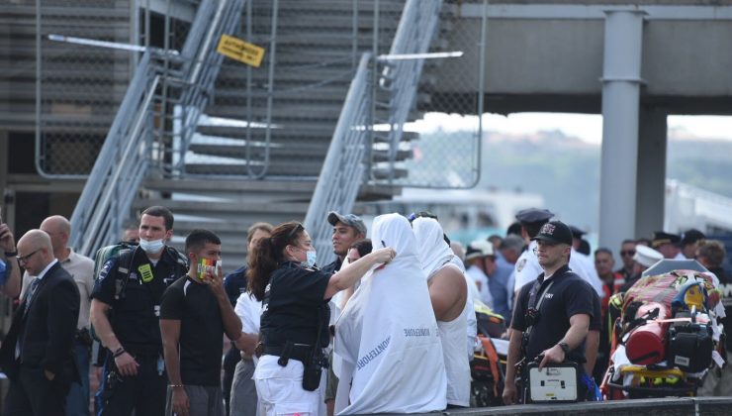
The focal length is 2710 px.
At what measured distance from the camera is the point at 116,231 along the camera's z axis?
85.9ft

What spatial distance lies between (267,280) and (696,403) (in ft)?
9.35

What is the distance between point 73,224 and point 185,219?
2.48m

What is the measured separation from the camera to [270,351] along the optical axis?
15547mm

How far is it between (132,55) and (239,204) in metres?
2.67

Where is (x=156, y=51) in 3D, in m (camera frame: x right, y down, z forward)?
(-2.14, -1.60, 27.67)

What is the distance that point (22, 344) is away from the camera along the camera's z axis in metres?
18.0

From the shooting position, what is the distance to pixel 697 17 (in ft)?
102

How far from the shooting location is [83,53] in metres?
29.2

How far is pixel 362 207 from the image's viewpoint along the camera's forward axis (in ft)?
88.5

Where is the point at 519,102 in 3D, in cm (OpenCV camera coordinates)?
(201, -137, 3534)

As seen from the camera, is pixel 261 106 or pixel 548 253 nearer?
pixel 548 253

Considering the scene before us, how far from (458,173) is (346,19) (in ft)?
9.80

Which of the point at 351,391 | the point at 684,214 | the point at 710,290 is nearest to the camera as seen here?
the point at 351,391

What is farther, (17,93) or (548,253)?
(17,93)

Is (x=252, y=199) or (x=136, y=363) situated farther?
(x=252, y=199)

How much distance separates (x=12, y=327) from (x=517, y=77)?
14.3 metres

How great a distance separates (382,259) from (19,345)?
12.9 feet

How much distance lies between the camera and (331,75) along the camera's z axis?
101 feet

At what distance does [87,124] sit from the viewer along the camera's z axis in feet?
95.3

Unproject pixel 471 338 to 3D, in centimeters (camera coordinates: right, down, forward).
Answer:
(76, 94, 1955)

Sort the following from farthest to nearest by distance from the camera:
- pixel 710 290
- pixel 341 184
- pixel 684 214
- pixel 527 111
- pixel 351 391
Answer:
1. pixel 684 214
2. pixel 527 111
3. pixel 341 184
4. pixel 710 290
5. pixel 351 391

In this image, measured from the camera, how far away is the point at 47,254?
18328 millimetres
